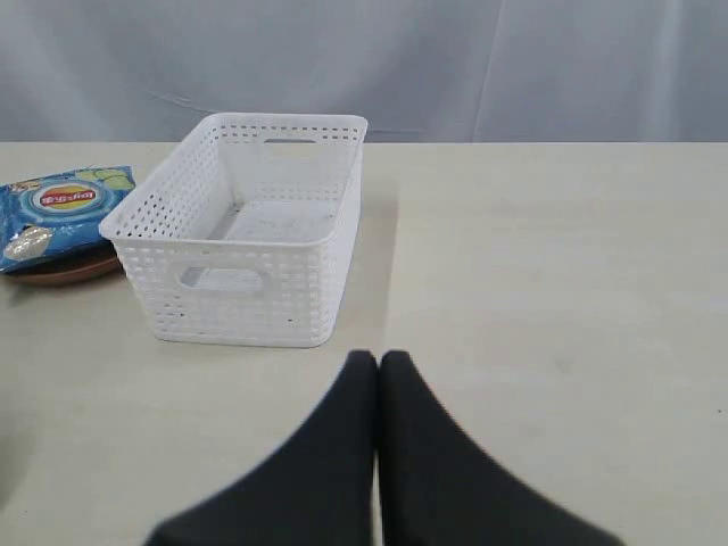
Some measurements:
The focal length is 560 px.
1. I'm wondering how far the spot at pixel (656, 31) is from the basket at (254, 228). Answer in inches. Roughly is fine. Don't use digits.
twenty-six inches
2. Give the depth of the basket at (254, 228) relative to the camera. Answer in inches. Roughly is fine. Don't use digits.
twenty inches
3. Which of the spot at pixel (460, 433) and the spot at pixel (121, 225) is at the front, depth-wise?
the spot at pixel (460, 433)
4. Distance of the spot at pixel (400, 171) from the lens? Answer in inches. Roughly is fine. Don't use digits.
twenty-four inches
5. Can you estimate how far the spot at pixel (460, 433) is from the spot at pixel (400, 171)? Answer in inches. Roughly is fine. Don't use digits.
twenty-one inches
6. What's the camera's distance to the spot at pixel (656, 31)? Answer in inches. Roughly is fine. Don't use digits.
thirty-one inches
7. 9.9 inches: is the spot at pixel (675, 394) farther than that from the camera? Write 1 for yes and 0 for no.
1
8. Range to the spot at pixel (117, 330)? Answer in inches. Roughly is fine. Don't use digits.
sixteen inches
